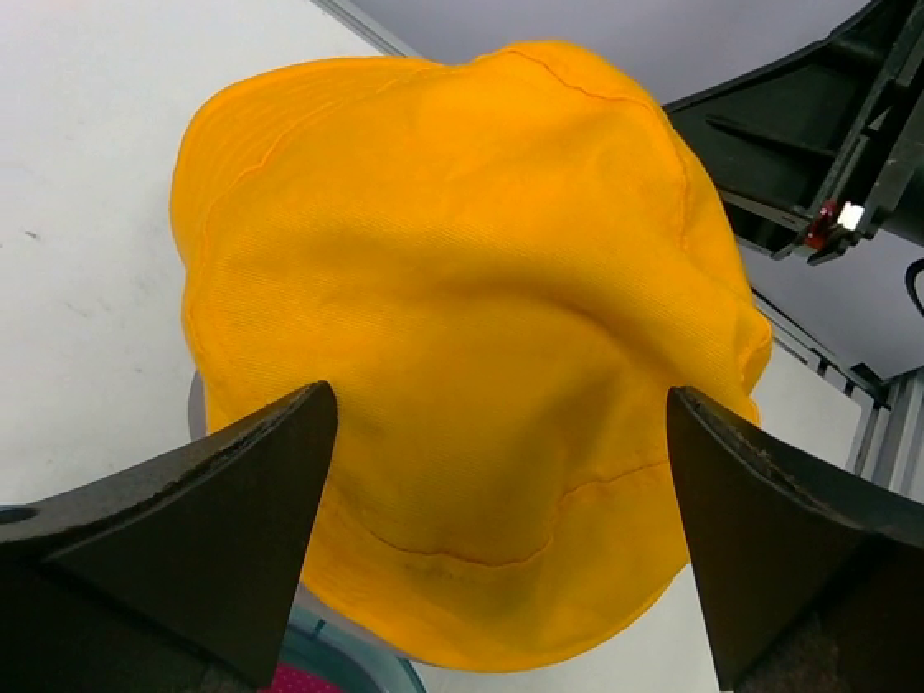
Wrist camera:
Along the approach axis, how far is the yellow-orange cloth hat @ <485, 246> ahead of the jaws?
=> Around 2.7 cm.
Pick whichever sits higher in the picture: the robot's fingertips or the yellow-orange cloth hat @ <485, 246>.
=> The yellow-orange cloth hat @ <485, 246>.
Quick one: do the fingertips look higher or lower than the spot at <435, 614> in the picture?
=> Higher.
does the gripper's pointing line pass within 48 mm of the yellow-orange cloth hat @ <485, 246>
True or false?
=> True.
